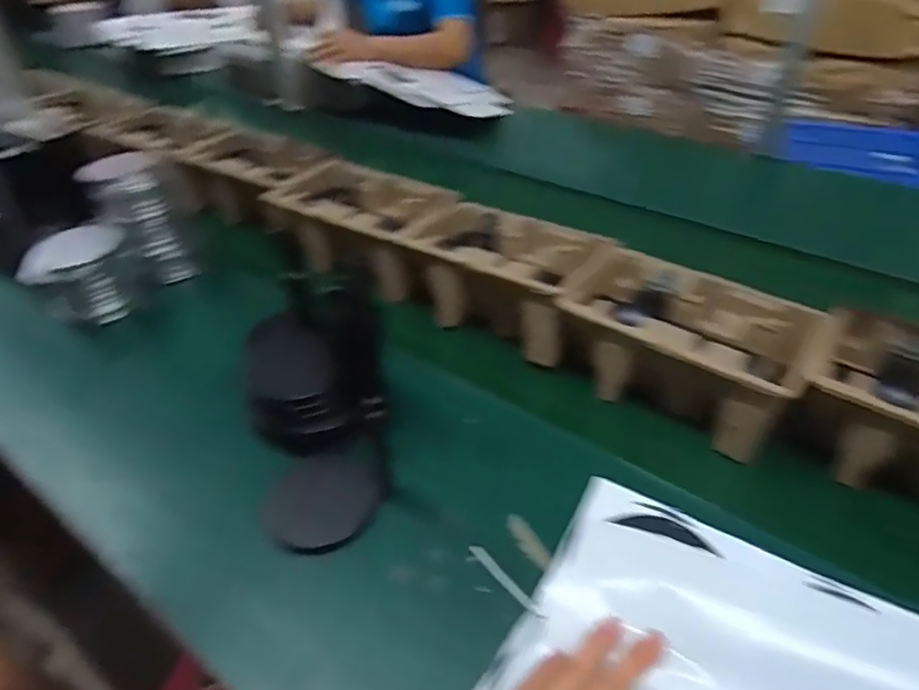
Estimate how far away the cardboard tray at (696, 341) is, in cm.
59.8
